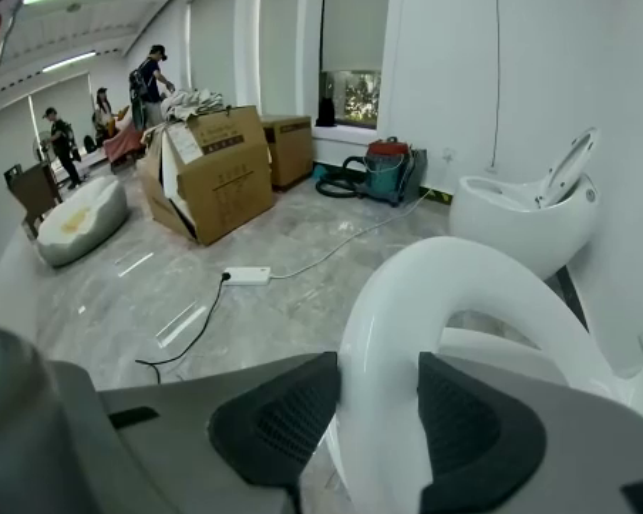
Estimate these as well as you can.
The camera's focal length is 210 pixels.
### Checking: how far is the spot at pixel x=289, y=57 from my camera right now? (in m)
1.69 m.

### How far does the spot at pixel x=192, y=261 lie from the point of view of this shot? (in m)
1.14 m.

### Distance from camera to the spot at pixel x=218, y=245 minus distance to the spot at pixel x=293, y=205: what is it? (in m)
-0.33 m.

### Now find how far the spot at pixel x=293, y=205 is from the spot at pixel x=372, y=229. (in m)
0.62 m.

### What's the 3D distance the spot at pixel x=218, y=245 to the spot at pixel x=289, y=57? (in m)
1.94 m.

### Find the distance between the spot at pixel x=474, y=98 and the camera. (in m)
0.99 m.

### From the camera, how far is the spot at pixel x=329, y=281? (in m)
0.98 m.

